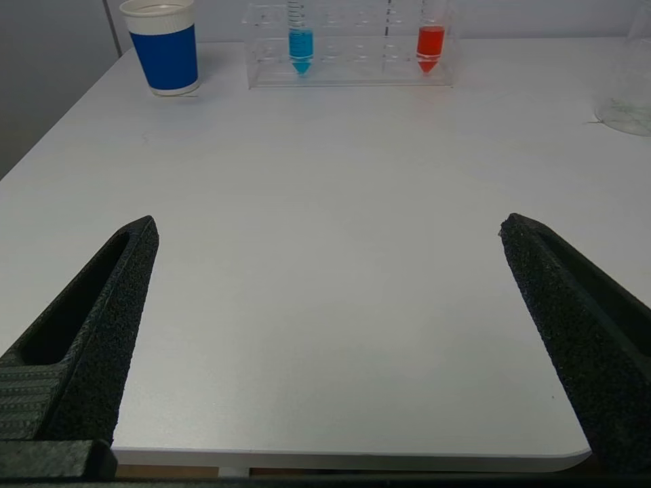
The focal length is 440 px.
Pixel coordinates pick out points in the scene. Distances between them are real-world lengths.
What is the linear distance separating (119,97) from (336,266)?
37.7 cm

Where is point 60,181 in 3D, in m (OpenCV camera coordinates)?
(-0.236, -0.056, 0.373)

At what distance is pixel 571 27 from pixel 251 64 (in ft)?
1.57

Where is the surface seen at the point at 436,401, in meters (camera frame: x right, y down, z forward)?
(0.056, 0.080, 0.227)

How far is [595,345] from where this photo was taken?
84 millimetres

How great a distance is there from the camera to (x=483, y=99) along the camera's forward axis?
0.50m

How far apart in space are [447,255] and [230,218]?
0.16 m

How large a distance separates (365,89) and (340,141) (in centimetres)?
12.5

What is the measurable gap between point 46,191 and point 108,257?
1.090 feet

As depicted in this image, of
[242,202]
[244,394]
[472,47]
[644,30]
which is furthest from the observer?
[472,47]

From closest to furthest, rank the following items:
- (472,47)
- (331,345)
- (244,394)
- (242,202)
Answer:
(244,394) < (331,345) < (242,202) < (472,47)

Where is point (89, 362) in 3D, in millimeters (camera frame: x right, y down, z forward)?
(-42, 21, 76)

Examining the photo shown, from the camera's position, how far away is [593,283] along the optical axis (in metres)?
0.10

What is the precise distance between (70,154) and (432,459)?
40.3cm

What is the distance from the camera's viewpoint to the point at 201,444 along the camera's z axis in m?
0.21

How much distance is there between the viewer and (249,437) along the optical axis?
0.21 meters

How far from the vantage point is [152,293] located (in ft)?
0.92

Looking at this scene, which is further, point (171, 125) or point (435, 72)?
point (435, 72)

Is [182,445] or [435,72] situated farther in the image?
[435,72]

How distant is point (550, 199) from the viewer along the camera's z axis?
1.171 feet

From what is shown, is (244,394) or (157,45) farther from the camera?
(157,45)

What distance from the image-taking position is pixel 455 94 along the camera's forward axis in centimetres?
50.6

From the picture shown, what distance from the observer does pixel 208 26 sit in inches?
25.11
